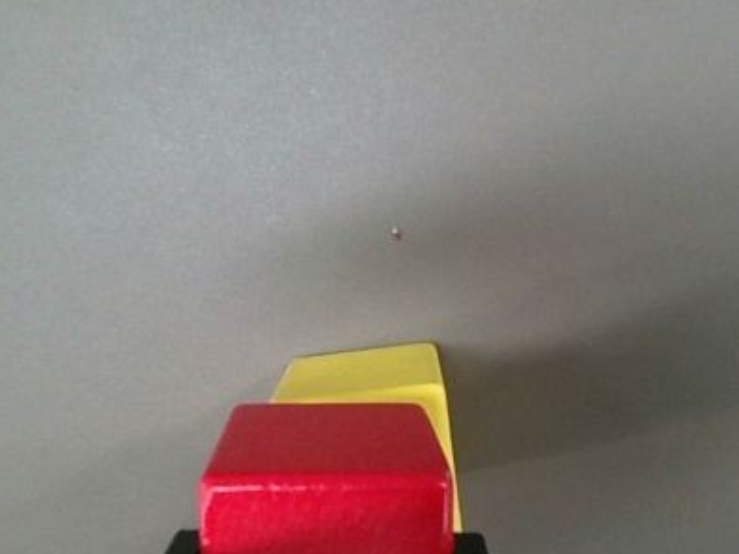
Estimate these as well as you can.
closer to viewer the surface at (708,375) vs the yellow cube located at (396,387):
yellow cube located at (396,387)
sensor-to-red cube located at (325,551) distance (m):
0.14
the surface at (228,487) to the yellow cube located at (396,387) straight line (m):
0.08
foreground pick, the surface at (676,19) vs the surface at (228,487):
surface at (228,487)
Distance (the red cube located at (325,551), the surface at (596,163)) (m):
0.16
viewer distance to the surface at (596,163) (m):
0.24
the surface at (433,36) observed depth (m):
0.23
